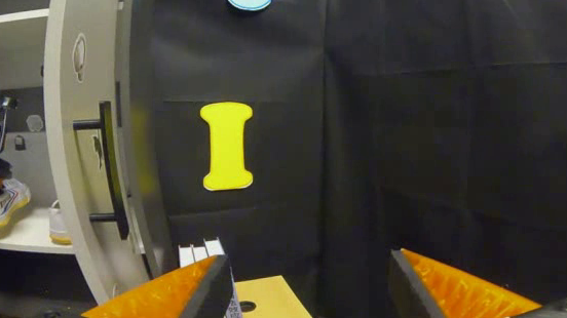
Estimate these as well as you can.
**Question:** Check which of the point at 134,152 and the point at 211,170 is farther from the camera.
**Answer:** Out of the point at 134,152 and the point at 211,170, the one further from the camera is the point at 211,170.

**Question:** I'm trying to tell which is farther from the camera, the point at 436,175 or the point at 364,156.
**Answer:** Between the point at 436,175 and the point at 364,156, the more distant from the lens is the point at 364,156.

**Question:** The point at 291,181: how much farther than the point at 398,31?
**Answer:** Subtracting the depth of the point at 398,31 from that of the point at 291,181 gives 384 mm.

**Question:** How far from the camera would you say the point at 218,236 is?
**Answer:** Looking through the camera, the point at 218,236 is about 1146 mm away.

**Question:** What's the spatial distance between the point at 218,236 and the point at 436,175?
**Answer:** The distance of the point at 218,236 from the point at 436,175 is about 766 mm.

